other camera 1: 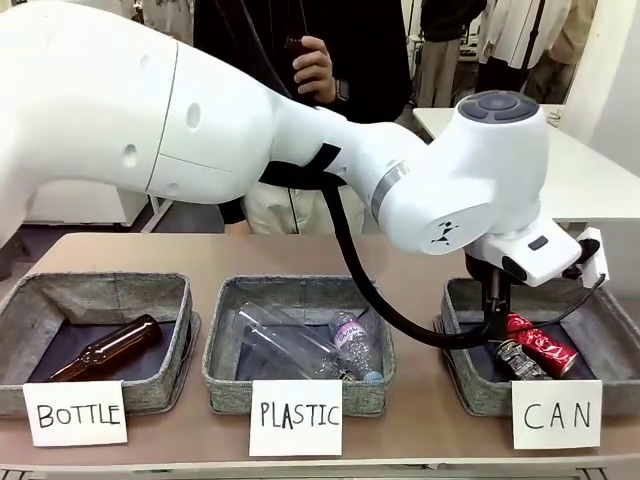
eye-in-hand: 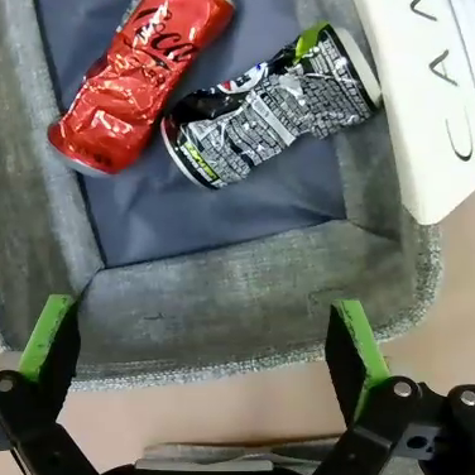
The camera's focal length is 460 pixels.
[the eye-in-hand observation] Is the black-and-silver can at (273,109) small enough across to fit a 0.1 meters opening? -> Yes.
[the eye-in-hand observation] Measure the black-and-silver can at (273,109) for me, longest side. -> 0.108 meters, roughly.
